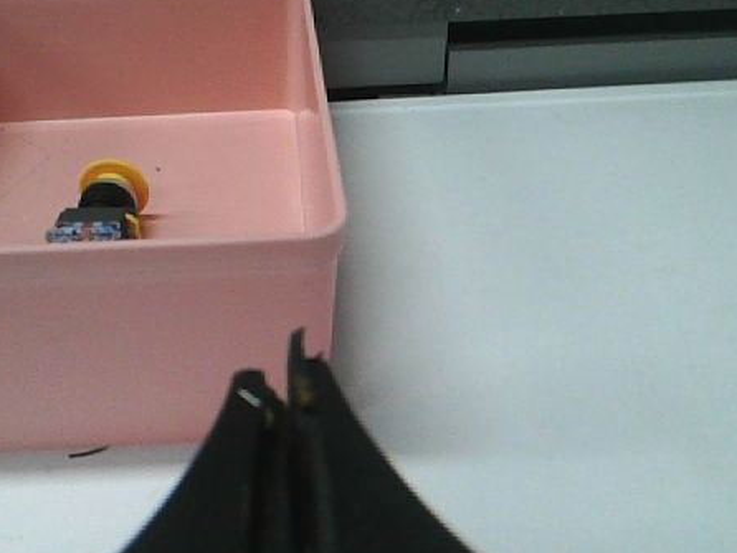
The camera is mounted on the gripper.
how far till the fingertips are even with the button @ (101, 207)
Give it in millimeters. About 289 mm, forward only.
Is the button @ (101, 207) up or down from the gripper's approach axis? For pointing at the button @ (101, 207), the required vertical shift in gripper coordinates is down.
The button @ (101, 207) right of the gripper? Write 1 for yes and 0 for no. 0
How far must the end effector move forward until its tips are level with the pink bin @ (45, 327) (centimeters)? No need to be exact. It's 15 cm.
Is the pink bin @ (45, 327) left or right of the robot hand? Confirmed: left.
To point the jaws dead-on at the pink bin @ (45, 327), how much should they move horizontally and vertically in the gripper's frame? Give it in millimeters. The gripper should go 82 mm left and 68 mm down.
